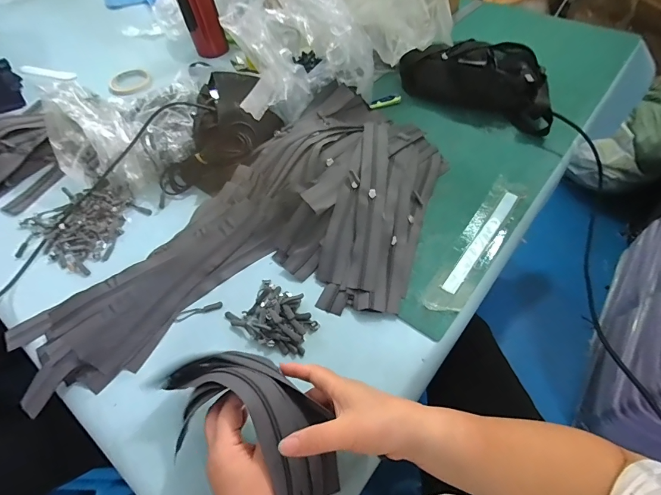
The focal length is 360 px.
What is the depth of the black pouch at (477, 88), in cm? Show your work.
Edge pixels: (399, 61), (552, 112)
Real size ≈ 31.5 cm
Apparent size = √((552 − 399)² + (112 − 61)²) = 161 px
Distance = focal length × real size / apparent size = 360 × 31.5 / 161 = 70.4 cm
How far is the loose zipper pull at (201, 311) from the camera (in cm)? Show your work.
Edge pixels: (175, 319), (222, 304)
Real size ≈ 6.8 cm
Apparent size = √((222 − 175)² + (319 − 304)²) = 49 px
Distance = focal length × real size / apparent size = 360 × 6.8 / 49 = 50.0 cm
